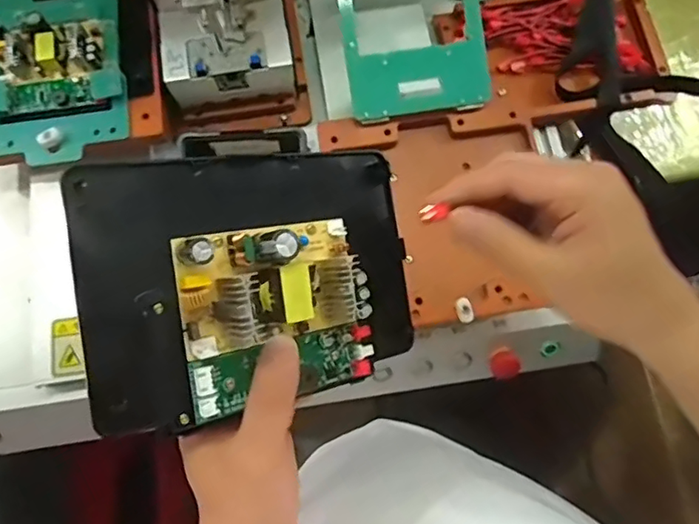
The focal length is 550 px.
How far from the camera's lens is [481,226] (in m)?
0.298

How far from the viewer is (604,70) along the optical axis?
1.873 ft

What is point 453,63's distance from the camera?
0.499m

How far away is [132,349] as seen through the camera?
26.0 cm

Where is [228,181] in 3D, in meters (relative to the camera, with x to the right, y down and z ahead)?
(-0.065, -0.043, 0.293)

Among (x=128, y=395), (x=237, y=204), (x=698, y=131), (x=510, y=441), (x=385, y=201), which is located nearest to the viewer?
(x=128, y=395)

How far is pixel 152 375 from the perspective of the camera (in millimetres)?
264

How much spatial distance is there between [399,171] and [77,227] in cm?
33.0

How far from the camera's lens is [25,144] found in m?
0.494

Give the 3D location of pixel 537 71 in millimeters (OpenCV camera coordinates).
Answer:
(197, -201, 577)

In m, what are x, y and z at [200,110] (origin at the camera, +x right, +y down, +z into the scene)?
(-0.153, -0.156, 0.557)

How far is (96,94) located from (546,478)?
35.26 inches

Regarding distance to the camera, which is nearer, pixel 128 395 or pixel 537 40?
pixel 128 395

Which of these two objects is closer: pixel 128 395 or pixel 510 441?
pixel 128 395

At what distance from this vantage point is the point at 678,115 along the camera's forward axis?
2.458 feet

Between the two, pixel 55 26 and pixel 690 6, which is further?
pixel 690 6

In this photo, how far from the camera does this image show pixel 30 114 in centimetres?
49.9

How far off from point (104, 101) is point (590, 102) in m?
0.481

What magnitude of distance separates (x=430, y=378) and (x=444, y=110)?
25.8 cm

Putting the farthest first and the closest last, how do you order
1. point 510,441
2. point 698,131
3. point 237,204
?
1. point 510,441
2. point 698,131
3. point 237,204

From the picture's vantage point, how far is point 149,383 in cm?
26.3

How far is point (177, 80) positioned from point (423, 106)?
0.229 m

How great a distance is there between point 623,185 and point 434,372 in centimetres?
30.6
